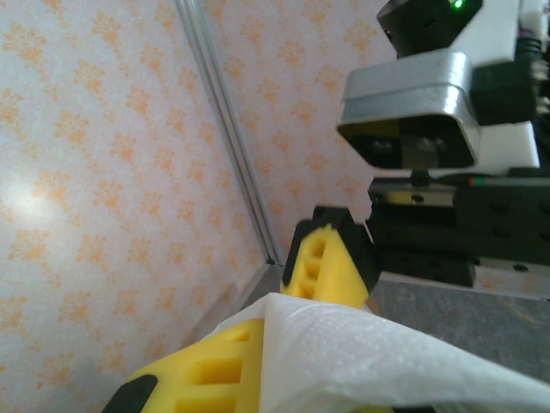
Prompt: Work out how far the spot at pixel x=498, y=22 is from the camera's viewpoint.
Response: Roughly 10.3 cm.

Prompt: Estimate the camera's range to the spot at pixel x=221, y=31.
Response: Roughly 72.0 cm.

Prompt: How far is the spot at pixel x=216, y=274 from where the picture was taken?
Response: Roughly 83.3 cm.

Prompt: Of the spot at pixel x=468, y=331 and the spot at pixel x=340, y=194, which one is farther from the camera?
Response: The spot at pixel x=340, y=194.

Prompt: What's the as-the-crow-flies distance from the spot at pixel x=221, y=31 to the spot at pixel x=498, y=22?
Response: Roughly 71.8 cm.

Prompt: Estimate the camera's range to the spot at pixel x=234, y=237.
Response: Roughly 88.8 cm.

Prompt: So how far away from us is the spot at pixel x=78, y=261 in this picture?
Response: Roughly 54.2 cm.

